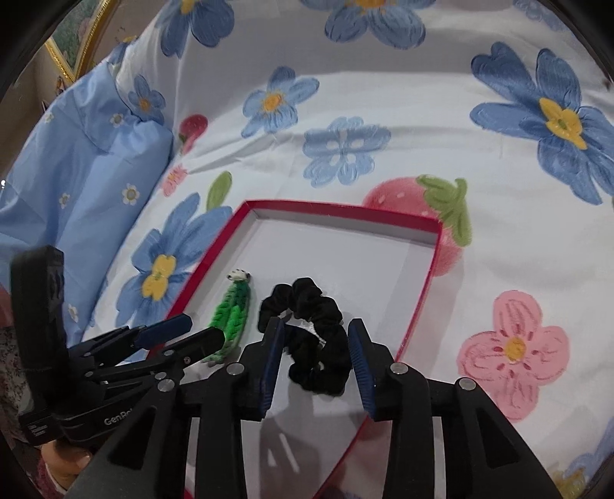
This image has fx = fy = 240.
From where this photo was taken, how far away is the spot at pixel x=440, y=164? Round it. Approx. 0.18 metres
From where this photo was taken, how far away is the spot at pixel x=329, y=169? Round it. Approx. 0.26 metres
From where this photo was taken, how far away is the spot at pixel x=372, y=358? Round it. Approx. 0.09 metres
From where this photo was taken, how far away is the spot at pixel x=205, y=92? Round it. Approx. 0.34 metres
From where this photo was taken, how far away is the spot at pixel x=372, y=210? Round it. Approx. 0.17 metres
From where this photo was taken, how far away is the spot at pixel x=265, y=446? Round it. Approx. 0.13 metres
